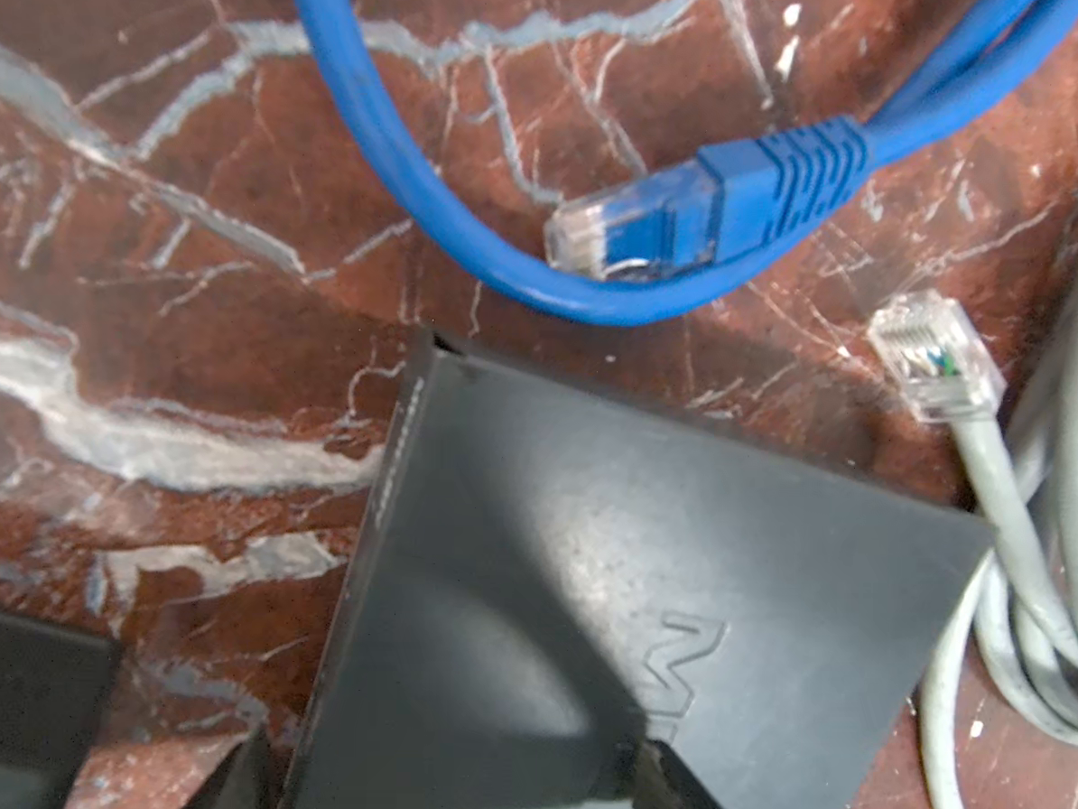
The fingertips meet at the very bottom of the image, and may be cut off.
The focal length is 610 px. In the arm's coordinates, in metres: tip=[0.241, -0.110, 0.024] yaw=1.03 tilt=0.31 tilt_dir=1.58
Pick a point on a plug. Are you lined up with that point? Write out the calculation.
Plug: at (752, 193)
Going straight down, the gripper lands at: (445, 782)
Gap right in the picture ≈ 0.045 m
Gap up in the picture ≈ 0.081 m
Picture right, in the arm's axes = (cos(yaw), sin(yaw)) = (cos(1.03), sin(1.03)) = (0.515, 0.857)
Picture up, in the arm's axes = (-sin(yaw), cos(yaw)) = (-0.857, 0.515)
Move = gap right × picture right + gap up × picture up = 0.045 × (0.515, 0.857) + 0.081 × (-0.857, 0.515) = (-0.046, 0.080) m
New position = tip + move = (0.241, -0.110) + (-0.046, 0.080) = (0.195, -0.030) m
Distance to move = √((-0.046)² + 0.080²) = 0.092 m
Lined up (within 0.02 m)? 0.092 ≥ 0.02, so no
